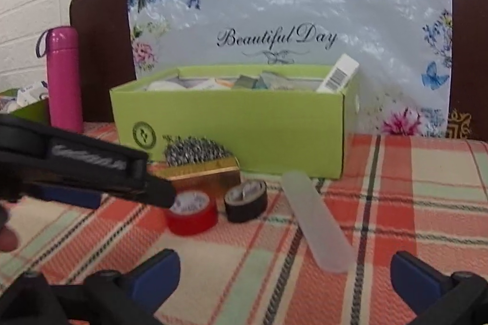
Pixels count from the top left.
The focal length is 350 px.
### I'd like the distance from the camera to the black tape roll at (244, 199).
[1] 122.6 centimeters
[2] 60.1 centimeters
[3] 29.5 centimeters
[3]

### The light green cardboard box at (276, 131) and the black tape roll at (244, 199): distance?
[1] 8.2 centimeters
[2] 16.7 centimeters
[1]

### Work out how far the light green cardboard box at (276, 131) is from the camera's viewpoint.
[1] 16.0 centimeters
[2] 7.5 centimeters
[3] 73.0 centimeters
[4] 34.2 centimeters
[4]

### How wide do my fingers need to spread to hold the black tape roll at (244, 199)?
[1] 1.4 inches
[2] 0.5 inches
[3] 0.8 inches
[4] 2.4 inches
[1]

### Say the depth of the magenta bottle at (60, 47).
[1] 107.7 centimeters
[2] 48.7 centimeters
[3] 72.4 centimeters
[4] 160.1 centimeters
[2]

